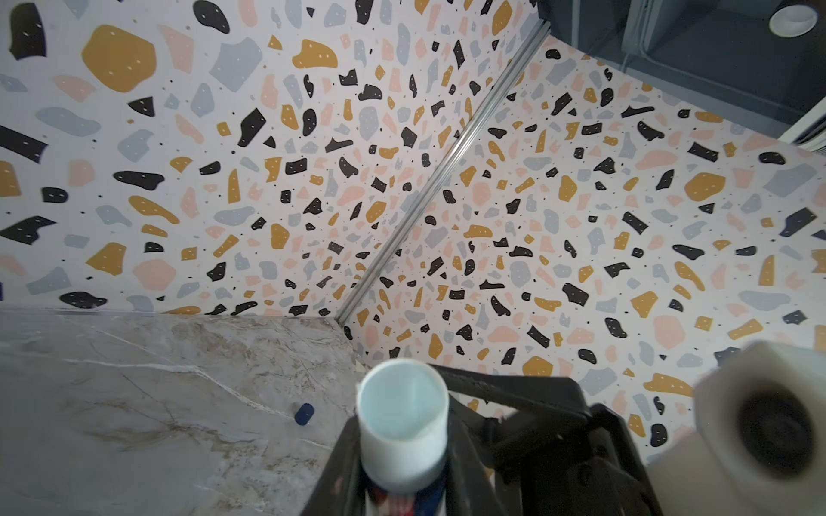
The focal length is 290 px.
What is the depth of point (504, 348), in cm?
71.0
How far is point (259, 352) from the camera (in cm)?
57.7
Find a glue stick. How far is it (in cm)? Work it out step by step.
Location: (401, 416)
Edge pixels: (359, 426), (447, 429)
Apparent size = √((447 − 359)² + (429 − 426)²) = 88 px
Actual size ≈ 2.2 cm
Distance = focal length × actual size ÷ apparent size = 290 × 2.2 ÷ 88 = 7.2 cm
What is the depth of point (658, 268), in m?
0.607
